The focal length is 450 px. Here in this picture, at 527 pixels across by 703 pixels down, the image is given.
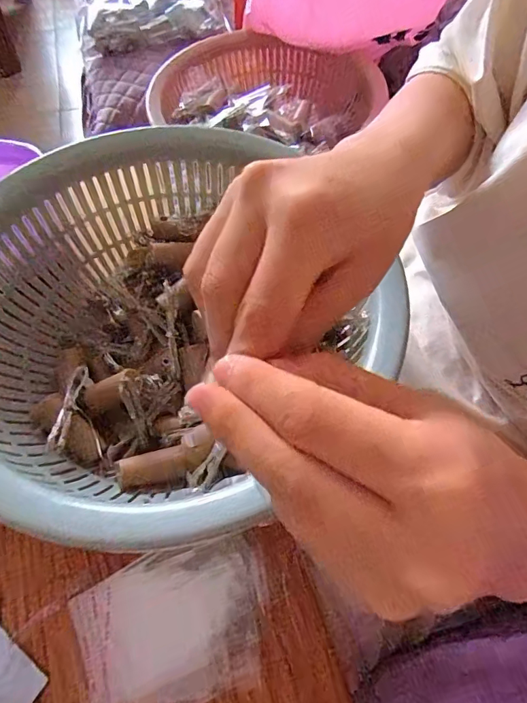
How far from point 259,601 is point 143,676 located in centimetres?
7.3

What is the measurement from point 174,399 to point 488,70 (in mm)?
283

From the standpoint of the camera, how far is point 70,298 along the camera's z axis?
35.4cm

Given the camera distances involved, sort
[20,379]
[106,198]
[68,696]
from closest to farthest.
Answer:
[68,696] < [20,379] < [106,198]

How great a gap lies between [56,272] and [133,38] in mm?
627

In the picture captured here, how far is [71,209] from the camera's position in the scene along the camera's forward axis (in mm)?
335

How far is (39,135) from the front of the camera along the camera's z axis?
156.9 centimetres

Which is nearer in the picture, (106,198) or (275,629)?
(275,629)

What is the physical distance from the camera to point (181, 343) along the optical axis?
311 millimetres

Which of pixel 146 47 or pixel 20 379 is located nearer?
pixel 20 379

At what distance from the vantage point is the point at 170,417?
30.6cm

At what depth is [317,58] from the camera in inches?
21.77

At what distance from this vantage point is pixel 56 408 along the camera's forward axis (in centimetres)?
29.2

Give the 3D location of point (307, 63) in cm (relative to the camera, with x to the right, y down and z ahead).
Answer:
(6.0, -40.2, 57.1)

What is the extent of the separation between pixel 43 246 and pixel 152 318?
103 millimetres

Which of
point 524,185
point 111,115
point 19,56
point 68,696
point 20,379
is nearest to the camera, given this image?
point 524,185

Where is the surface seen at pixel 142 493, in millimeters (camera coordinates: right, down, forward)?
(-71, 80, 274)

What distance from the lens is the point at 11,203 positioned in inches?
12.00

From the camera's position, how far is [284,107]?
0.50 m

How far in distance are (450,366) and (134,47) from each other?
775mm

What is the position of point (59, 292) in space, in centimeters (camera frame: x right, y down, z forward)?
(-16.0, -5.0, 34.7)

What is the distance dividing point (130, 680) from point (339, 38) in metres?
0.64
